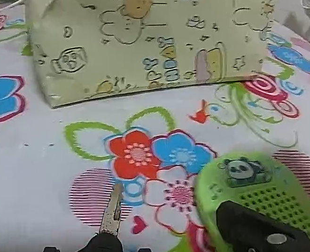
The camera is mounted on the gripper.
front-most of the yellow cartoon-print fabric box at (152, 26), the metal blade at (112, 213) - The metal blade.
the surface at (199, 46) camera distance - 220 mm.
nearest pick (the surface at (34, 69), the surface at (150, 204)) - The surface at (150, 204).
